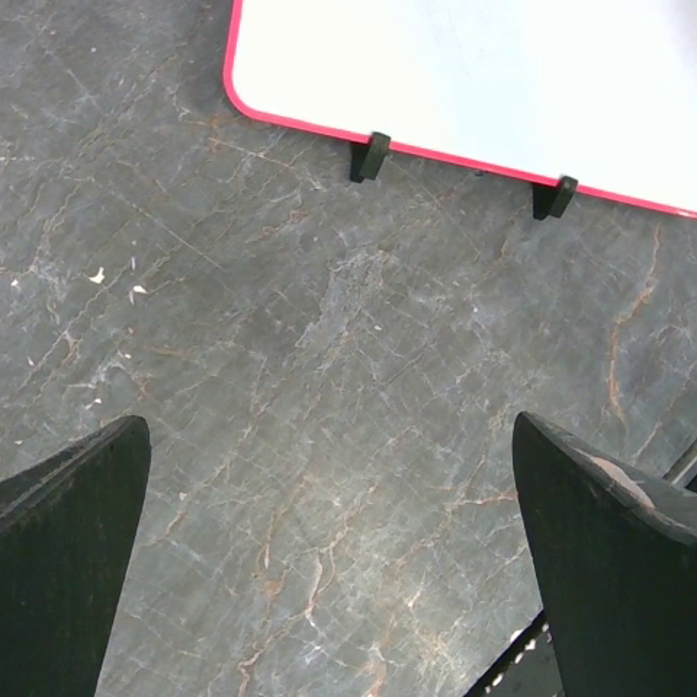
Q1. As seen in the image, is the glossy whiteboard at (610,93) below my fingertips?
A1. no

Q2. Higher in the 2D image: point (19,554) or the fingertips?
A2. the fingertips

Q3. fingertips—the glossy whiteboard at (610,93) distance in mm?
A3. 417 millimeters

